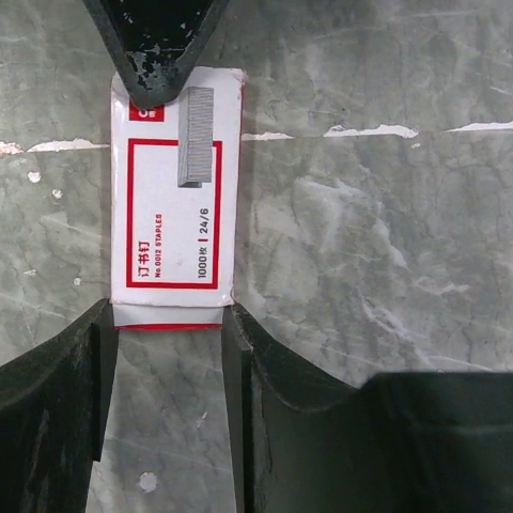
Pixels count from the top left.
The real width of the red-and-white box is roughly four centimetres.
The longest side of the red-and-white box is approximately seven centimetres.
As far as I can tell, the small grey ribbed strip is thirteen centimetres from the camera.
